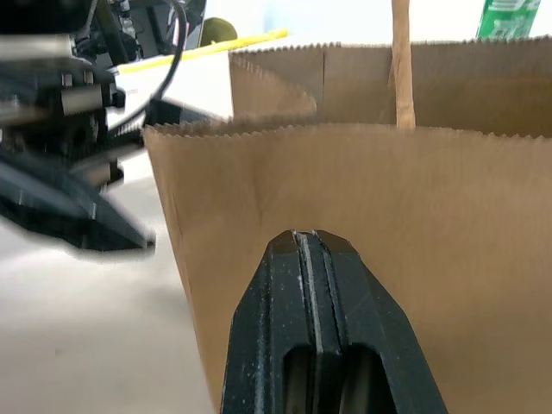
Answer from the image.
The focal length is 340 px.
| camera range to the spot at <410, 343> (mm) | 60 |
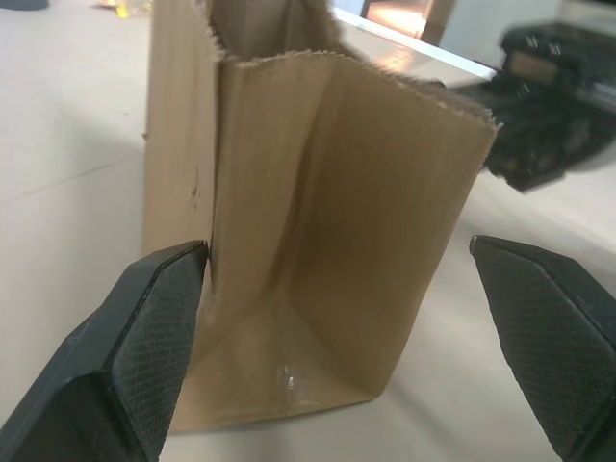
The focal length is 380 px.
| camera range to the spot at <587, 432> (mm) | 62 |
